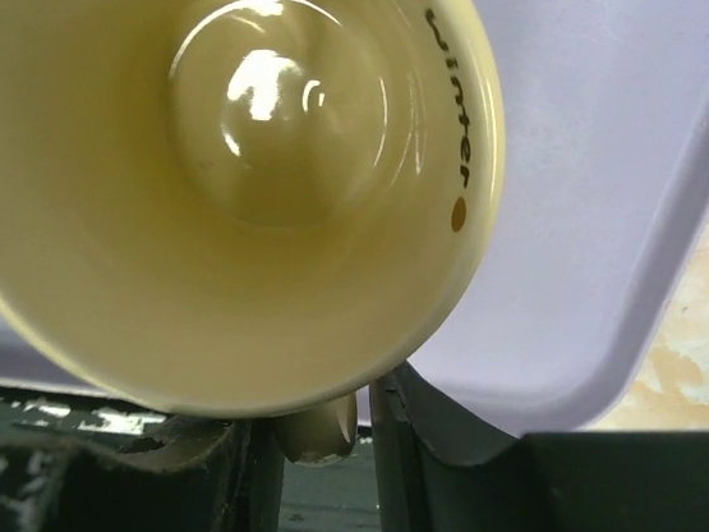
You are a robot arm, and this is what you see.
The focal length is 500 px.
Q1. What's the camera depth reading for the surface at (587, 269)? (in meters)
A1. Along the camera's viewing axis, the surface at (587, 269) is 0.181 meters out.

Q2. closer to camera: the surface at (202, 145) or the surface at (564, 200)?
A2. Of the surface at (202, 145) and the surface at (564, 200), the shallower in depth is the surface at (202, 145).

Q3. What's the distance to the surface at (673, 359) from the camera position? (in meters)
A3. Looking through the camera, the surface at (673, 359) is about 0.199 meters away.

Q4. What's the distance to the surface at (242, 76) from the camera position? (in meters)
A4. The estimated depth of the surface at (242, 76) from the camera is 0.138 meters.

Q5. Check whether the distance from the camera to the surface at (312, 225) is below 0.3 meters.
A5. Yes

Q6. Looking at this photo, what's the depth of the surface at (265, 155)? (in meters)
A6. The surface at (265, 155) sits 0.145 meters from the camera.

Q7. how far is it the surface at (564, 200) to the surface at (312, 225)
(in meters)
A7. The distance of the surface at (564, 200) from the surface at (312, 225) is about 0.087 meters.

